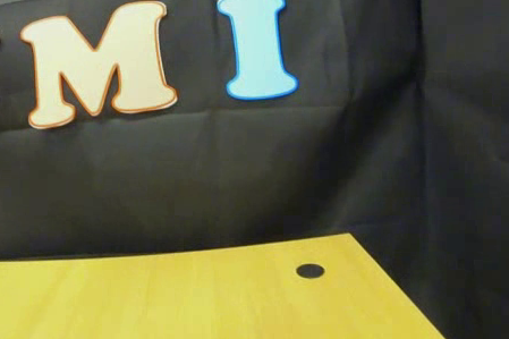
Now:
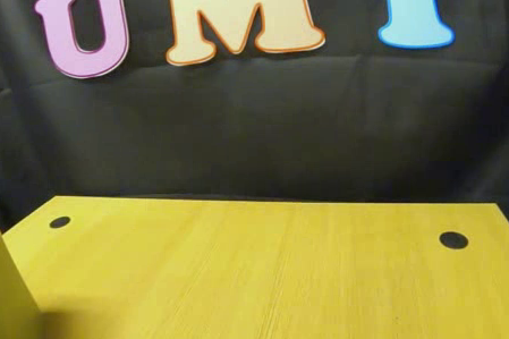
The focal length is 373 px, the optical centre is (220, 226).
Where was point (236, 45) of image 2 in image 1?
[94, 107]
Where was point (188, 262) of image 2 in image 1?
[61, 318]
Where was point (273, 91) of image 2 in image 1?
[130, 150]
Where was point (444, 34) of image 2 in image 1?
[288, 83]
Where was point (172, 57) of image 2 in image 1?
[34, 120]
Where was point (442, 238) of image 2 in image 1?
[299, 270]
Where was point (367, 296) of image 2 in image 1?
[234, 330]
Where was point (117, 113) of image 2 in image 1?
out of view
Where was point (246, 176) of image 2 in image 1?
[107, 232]
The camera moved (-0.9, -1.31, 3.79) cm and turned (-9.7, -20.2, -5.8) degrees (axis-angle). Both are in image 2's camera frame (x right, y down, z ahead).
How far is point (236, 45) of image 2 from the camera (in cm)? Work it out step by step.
In image 1: (94, 107)
Lens distortion: too large to triangulate
Depth by eye ≈ 70.0 cm
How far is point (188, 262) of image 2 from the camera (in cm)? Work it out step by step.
In image 1: (61, 318)
Lens distortion: too large to triangulate
Depth by eye ≈ 59.2 cm
